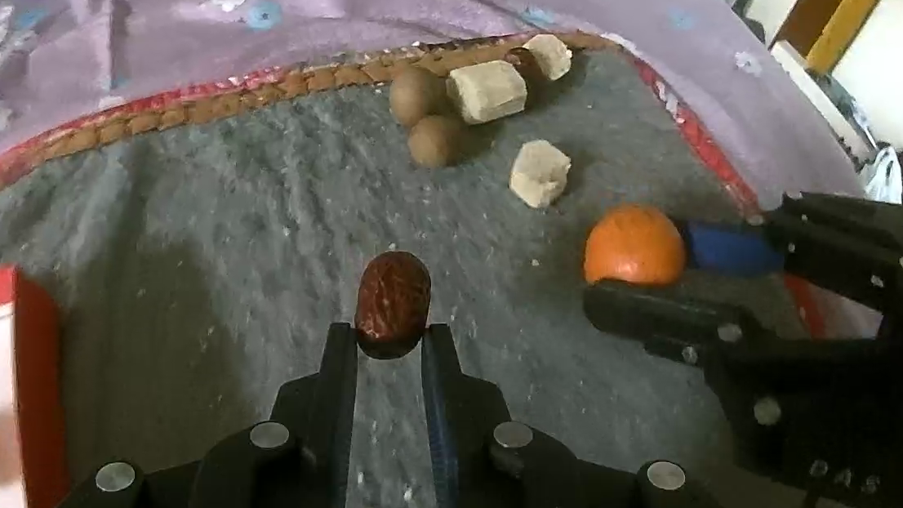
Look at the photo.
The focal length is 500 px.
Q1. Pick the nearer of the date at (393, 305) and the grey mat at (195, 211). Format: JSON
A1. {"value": "date"}

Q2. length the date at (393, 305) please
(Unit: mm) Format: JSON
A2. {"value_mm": 28}

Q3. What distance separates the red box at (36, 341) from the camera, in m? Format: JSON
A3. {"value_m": 0.139}

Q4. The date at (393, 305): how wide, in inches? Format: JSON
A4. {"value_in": 0.7}

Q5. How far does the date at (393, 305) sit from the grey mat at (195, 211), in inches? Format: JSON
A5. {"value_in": 4.4}

